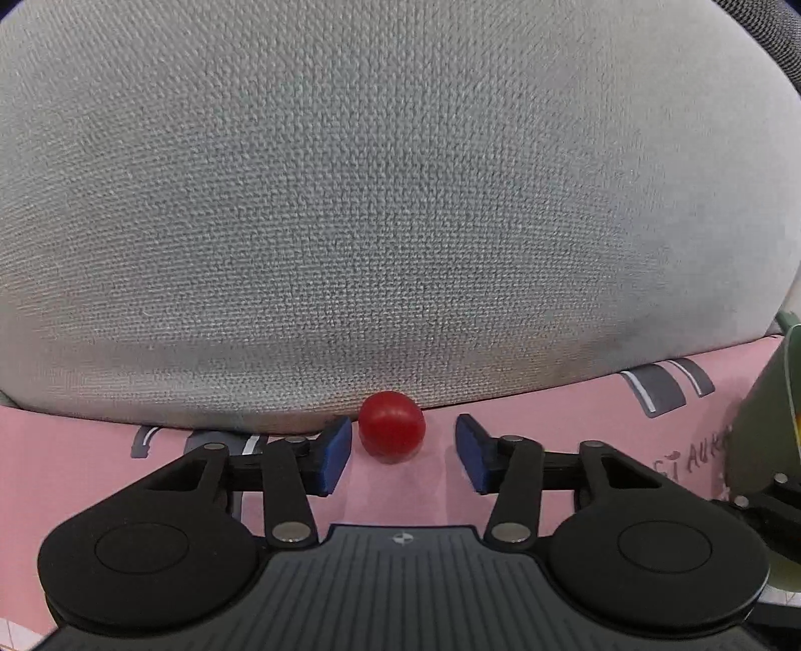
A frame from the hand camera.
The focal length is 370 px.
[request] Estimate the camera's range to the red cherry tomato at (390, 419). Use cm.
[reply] 15.7 centimetres
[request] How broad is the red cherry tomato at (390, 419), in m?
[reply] 0.030 metres
